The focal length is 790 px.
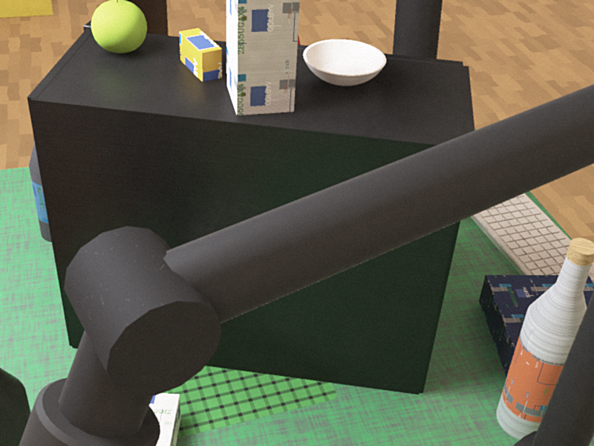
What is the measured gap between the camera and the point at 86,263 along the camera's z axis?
1.434 feet

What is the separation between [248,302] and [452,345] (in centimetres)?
79.8

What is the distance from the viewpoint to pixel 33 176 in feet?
4.14

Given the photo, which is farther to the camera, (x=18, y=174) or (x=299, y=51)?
(x=18, y=174)

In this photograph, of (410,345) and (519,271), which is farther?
(519,271)

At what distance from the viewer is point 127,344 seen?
40.5 centimetres

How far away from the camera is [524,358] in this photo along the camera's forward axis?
0.99 meters

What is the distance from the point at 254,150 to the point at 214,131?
0.162 ft

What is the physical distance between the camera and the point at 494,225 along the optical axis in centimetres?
140.7

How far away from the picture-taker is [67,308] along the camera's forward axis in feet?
3.60

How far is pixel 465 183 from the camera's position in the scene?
1.583ft

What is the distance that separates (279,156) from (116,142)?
0.629 ft

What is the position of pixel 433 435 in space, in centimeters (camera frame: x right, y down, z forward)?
(18.1, 28.1, 105.2)

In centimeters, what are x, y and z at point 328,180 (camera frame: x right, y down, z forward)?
(3.6, -4.9, 91.5)

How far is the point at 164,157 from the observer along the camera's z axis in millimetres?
926

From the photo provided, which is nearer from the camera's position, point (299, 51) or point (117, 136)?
point (117, 136)

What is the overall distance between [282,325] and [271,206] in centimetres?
19.5
